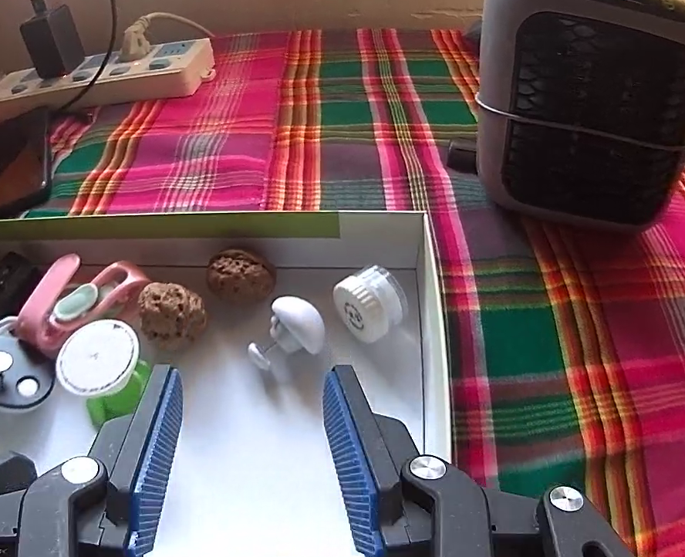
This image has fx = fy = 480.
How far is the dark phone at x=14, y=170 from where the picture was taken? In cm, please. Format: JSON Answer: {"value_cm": 28.5}
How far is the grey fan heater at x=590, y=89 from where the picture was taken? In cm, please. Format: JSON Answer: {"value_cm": 17.9}
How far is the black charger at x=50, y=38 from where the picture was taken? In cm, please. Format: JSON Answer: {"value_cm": 33.1}
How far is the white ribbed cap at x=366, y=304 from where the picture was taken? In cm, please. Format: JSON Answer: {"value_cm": 17.8}
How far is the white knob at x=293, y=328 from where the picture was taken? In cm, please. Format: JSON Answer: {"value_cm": 17.5}
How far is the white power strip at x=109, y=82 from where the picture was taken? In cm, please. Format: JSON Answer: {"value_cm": 34.5}
